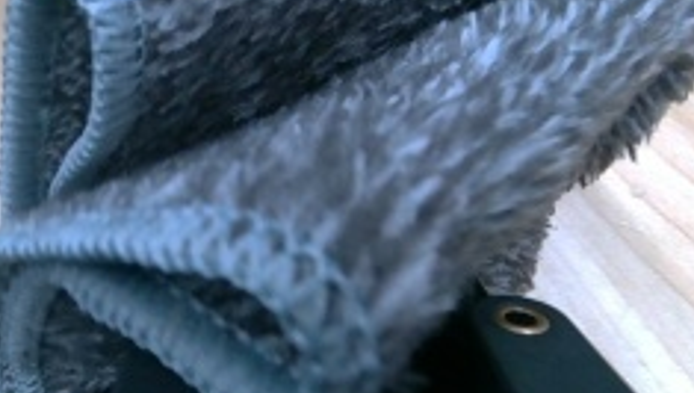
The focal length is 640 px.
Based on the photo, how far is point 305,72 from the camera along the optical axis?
0.079 metres

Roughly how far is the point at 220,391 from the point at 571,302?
0.439 ft

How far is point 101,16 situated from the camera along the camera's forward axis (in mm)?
59

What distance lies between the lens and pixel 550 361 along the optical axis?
0.071 metres

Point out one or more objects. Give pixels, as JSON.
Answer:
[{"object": "cloth", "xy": [332, 163]}]

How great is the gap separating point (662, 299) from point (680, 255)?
15 millimetres

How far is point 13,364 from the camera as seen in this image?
8.5cm

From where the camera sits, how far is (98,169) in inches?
2.78

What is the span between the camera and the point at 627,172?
0.648ft

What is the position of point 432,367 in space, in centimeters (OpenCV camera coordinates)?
(1.0, 2.1, 8.2)

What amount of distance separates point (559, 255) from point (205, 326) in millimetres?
138

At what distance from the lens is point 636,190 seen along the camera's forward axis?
0.638 ft

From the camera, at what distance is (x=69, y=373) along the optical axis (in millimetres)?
85

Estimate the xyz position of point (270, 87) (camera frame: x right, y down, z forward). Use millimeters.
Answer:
(-9, -13, 77)
